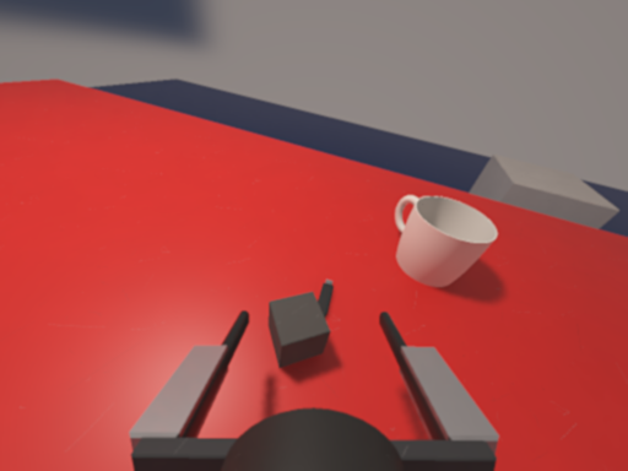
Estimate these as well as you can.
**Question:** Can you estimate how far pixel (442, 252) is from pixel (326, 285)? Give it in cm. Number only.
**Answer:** 12.7

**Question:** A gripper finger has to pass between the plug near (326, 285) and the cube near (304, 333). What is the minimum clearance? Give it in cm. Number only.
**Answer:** 0.7

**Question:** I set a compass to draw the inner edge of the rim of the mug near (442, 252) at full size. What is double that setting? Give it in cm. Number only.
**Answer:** 8.6

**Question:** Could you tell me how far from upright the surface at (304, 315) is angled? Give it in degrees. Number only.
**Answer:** 90

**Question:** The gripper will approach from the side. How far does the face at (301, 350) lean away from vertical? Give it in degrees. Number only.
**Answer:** 0

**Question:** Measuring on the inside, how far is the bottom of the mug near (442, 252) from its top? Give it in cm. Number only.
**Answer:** 7.0

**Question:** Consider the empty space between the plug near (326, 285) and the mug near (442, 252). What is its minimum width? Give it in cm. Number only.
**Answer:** 9.6

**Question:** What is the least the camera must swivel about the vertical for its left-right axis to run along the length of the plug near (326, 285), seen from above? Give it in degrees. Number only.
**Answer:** 76

